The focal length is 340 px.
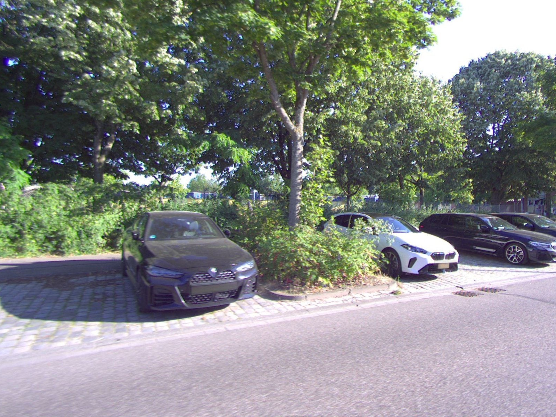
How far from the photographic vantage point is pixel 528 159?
80.0 ft

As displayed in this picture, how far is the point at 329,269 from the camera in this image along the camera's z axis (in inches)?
265

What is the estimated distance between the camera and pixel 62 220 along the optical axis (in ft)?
34.7

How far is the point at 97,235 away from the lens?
35.0ft

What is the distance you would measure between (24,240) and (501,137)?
29.6 metres

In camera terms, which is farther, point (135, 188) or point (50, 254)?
point (135, 188)

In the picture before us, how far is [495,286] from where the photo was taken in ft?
24.0

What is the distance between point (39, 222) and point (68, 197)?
1.53 metres

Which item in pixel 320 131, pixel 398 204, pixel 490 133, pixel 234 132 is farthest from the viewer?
pixel 490 133

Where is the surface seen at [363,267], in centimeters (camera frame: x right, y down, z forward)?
(187, 124, 734)

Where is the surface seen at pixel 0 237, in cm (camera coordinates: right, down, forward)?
(-772, 78, 1005)

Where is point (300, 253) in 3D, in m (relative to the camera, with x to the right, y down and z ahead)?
(0.47, 0.88, 6.92)

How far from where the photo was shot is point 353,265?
6.66 m

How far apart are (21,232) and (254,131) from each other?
8.31 m

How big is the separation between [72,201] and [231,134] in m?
5.90

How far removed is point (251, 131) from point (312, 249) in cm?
902

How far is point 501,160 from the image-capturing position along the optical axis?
27.5 m

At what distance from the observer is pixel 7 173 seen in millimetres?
10694

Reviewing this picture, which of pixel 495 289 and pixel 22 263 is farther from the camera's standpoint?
pixel 22 263

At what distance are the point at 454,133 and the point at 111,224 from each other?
16.7 meters

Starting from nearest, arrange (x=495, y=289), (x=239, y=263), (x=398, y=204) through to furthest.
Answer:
(x=239, y=263), (x=495, y=289), (x=398, y=204)

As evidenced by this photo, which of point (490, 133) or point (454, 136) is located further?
point (490, 133)

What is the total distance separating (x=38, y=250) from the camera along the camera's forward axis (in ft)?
33.5
